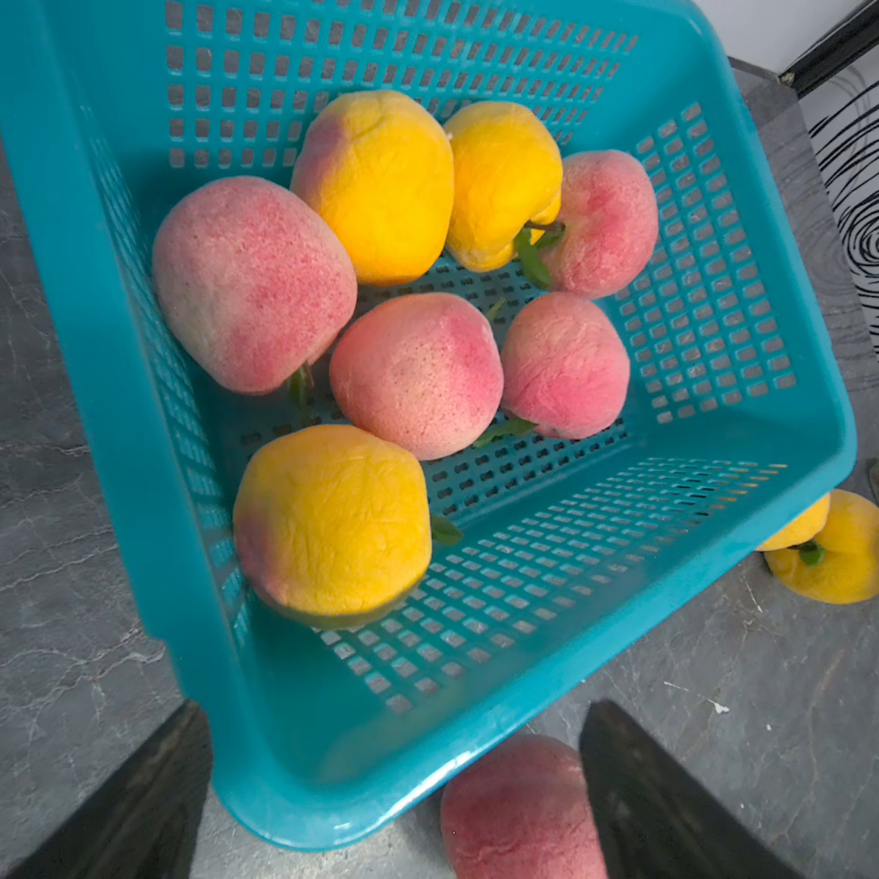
(1) Want the pink peach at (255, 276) farther from the image centre? Push it from which side, left or right?
Solution: Right.
(2) If the gripper moves right in the camera's view, relative to the pink peach is it heading toward it or away from it?
Solution: Away from it.
